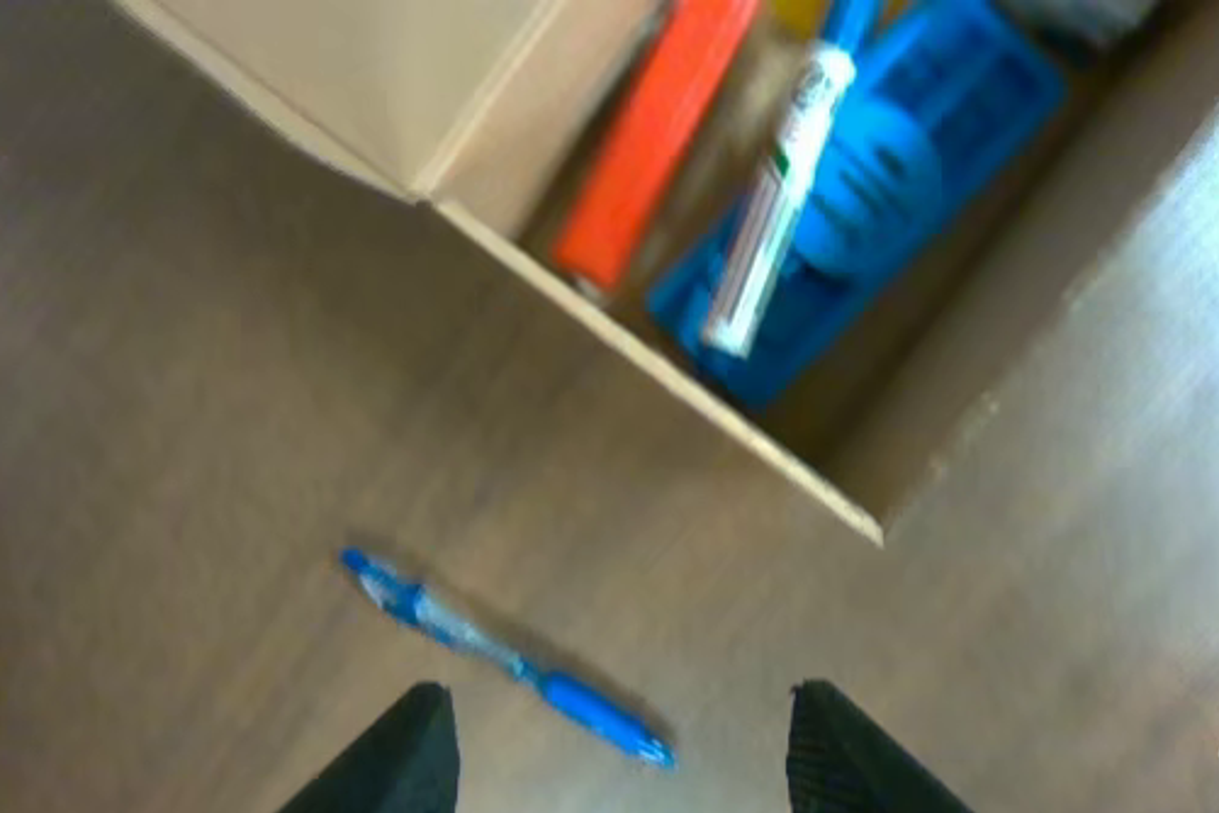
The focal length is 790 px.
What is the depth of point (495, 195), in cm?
22.1
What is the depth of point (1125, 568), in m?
0.289
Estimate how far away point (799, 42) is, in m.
0.270
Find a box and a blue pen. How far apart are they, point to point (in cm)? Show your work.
Box: pixel (439, 96), depth ≈ 18.0 cm
Blue pen: pixel (400, 595), depth ≈ 28.8 cm
Gap in the image plane ≈ 14.1 cm
Depth gap = 28.8 - 18.0 = 10.8 cm
Distance = √(gap in the image plane² + depth gap²) = √(14.1² + 10.8²) = 17.8 cm
